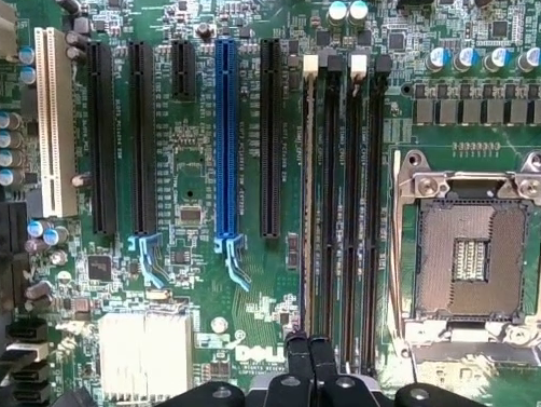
Prompt: I want to know how far point [454, 43] is from the camera. Write numbers in words.
Response: one hundred ninety-five millimetres

Prompt: How much distance separates the camera from point [148, 330]? Write numbers in words.
Response: two hundred six millimetres

Prompt: Tell me the distance from the viewpoint to the open CPU socket. Write numbers in words.
Response: one hundred ninety-nine millimetres

